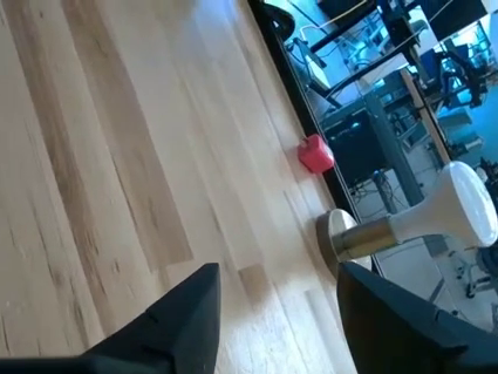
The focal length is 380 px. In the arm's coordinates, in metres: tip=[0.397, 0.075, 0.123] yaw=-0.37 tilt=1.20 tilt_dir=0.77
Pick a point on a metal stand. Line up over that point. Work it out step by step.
Metal stand: pixel (365, 240)
Where the gripper would land: (65, 365)
Gap right in the picture ~ 0.293 m
Gap up in the picture ~ 0.196 m
Picture right, in the arm's axes = (cos(yaw), sin(yaw)) = (cos(-0.37), sin(-0.37)) = (0.932, -0.362)
Picture up, in the arm's axes = (-sin(yaw), cos(yaw)) = (0.362, 0.932)
Move = gap right * picture right + gap up * picture up = 0.293 * (0.932, -0.362) + 0.196 * (0.362, 0.932) = (0.344, 0.077) m
New position = tip + move = (0.397, 0.075) + (0.344, 0.077) = (0.741, 0.152) m
Distance to move = sqrt(0.344**2 + 0.077**2) = 0.353 m
Lined up to begin with (within 0.02 m)? 0.353 >= 0.02, so no
